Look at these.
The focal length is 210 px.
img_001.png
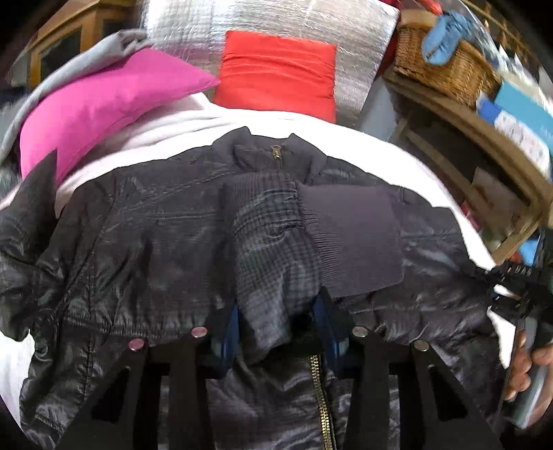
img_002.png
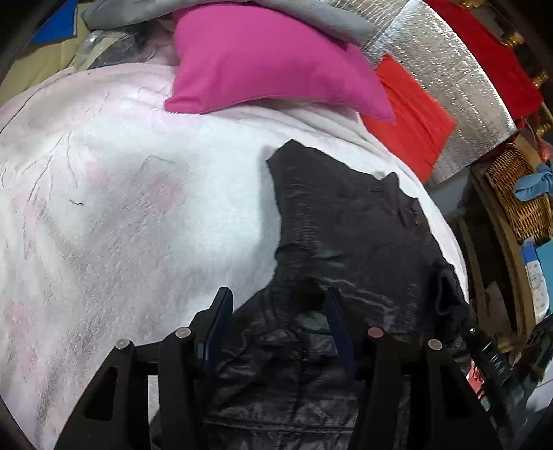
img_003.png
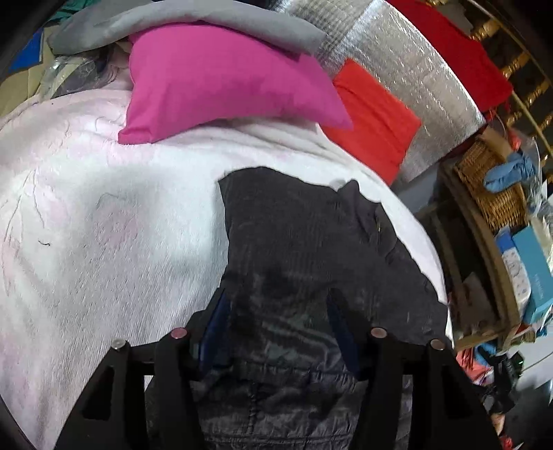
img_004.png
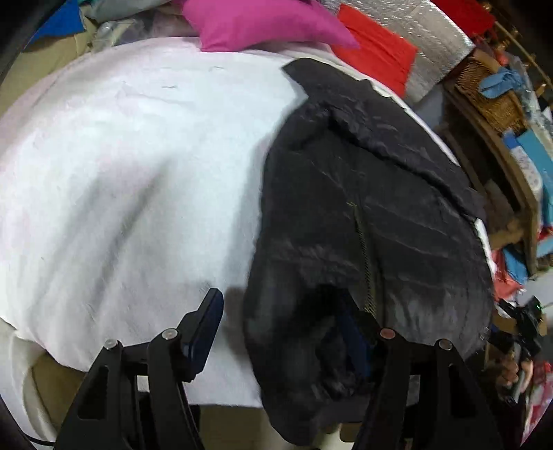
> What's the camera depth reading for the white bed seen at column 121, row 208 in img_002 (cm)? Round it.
13 centimetres
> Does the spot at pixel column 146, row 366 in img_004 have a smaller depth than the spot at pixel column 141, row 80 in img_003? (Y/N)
Y
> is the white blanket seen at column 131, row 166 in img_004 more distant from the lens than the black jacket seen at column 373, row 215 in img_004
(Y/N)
N
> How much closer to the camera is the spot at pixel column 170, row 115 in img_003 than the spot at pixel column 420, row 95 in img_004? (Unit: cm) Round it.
53 centimetres
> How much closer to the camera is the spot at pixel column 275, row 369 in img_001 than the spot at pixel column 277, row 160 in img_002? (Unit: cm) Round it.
9 centimetres
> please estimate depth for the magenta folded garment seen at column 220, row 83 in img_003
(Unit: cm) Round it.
20 centimetres
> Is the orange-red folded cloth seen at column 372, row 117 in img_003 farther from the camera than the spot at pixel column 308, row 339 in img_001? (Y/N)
Y
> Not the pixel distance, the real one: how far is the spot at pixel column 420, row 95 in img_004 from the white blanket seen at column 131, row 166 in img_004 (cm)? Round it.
127 centimetres
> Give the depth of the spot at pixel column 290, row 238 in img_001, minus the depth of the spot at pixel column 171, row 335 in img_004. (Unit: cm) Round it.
5 centimetres
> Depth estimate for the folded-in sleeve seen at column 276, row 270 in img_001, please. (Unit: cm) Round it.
11 centimetres
